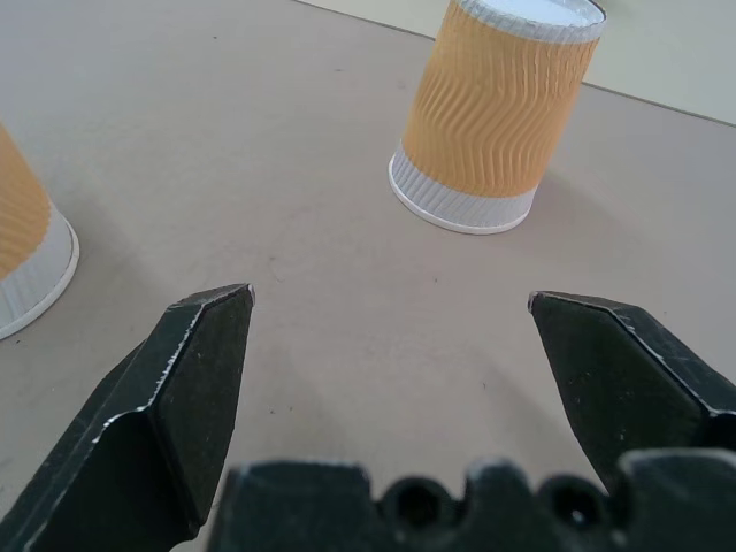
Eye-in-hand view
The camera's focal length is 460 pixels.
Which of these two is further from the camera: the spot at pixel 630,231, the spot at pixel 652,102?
spot at pixel 652,102
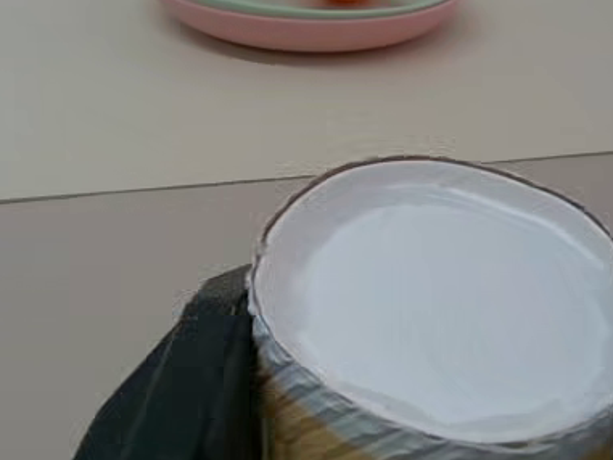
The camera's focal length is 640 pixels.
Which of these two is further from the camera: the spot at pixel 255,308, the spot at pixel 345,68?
spot at pixel 345,68
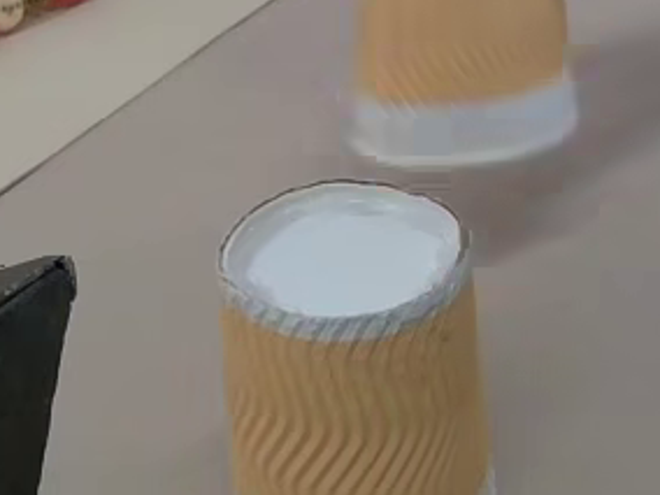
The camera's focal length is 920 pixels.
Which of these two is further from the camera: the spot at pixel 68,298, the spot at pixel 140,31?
spot at pixel 140,31
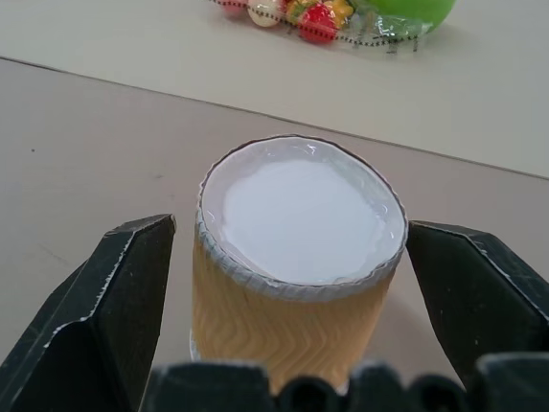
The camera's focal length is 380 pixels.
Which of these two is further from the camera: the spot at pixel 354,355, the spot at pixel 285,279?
spot at pixel 354,355
